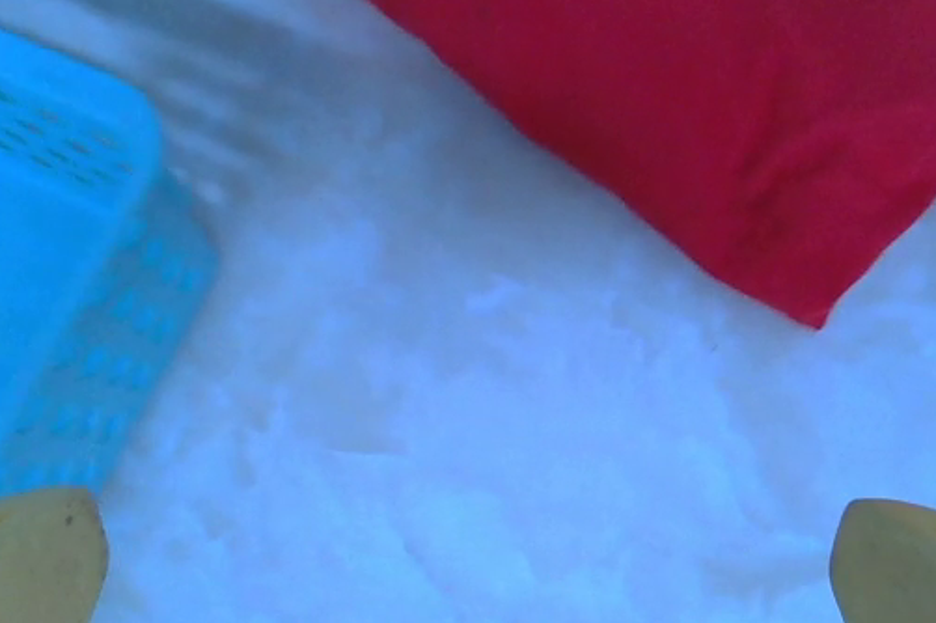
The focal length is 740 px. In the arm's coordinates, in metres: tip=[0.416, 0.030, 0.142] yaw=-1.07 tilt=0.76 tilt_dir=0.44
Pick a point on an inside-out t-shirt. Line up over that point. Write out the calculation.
Inside-out t-shirt: pixel (662, 34)
Spot straight below the gripper: (441, 511)
Gap right in the image ≈ 0.063 m
Gap up in the image ≈ 0.139 m
Image right, in the arm's axes = (cos(yaw), sin(yaw)) = (cos(-1.07), sin(-1.07)) = (0.480, -0.877)
Image up, in the arm's axes = (-sin(yaw), cos(yaw)) = (0.877, 0.480)
Move = gap right * image right + gap up * image up = 0.063 * (0.480, -0.877) + 0.139 * (0.877, 0.480) = (0.152, 0.011) m
Goal = tip + move = (0.416, 0.030) + (0.152, 0.011) = (0.568, 0.041) m
Distance to move = sqrt(0.152^2 + 0.011^2) = 0.152 m
Lined up before the move (within 0.02 m)? 0.152 >= 0.02, so no
